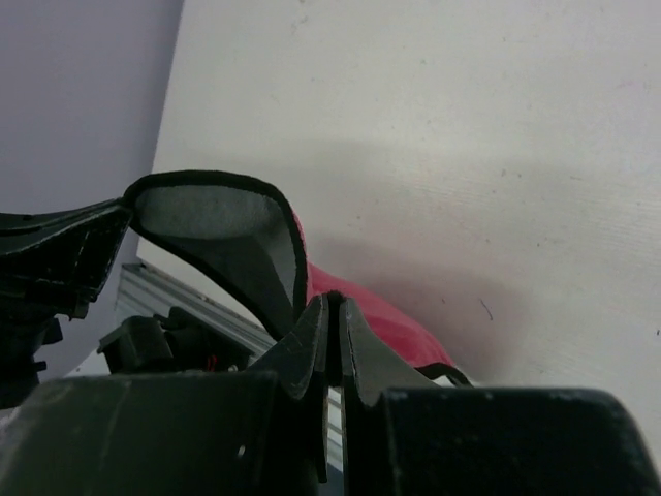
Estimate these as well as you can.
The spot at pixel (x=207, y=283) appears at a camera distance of 66.0 centimeters.
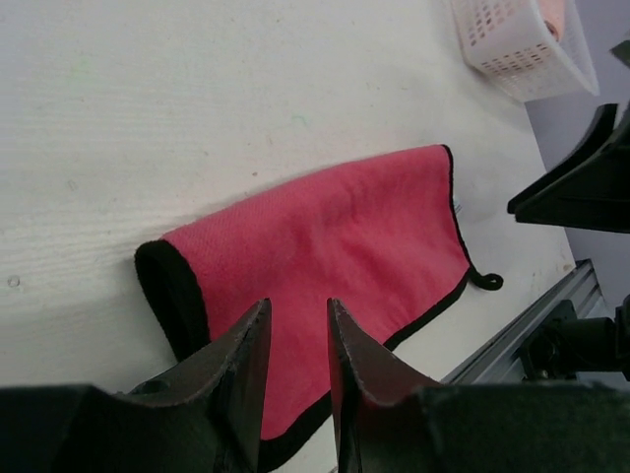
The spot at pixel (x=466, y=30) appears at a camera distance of 51.4 centimeters.
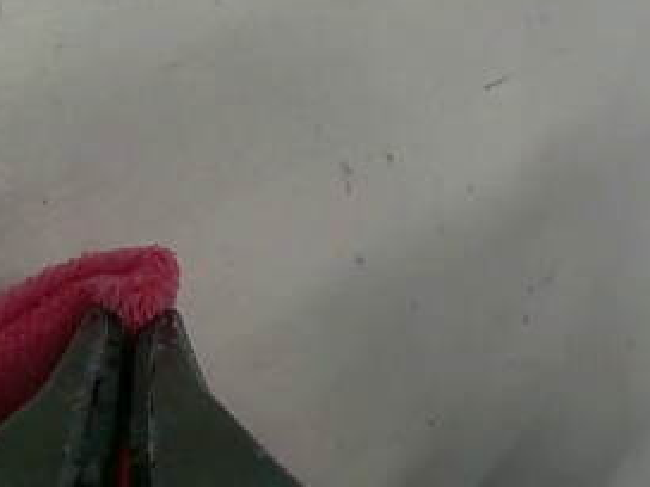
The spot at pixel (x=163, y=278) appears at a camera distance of 15.4 centimeters.
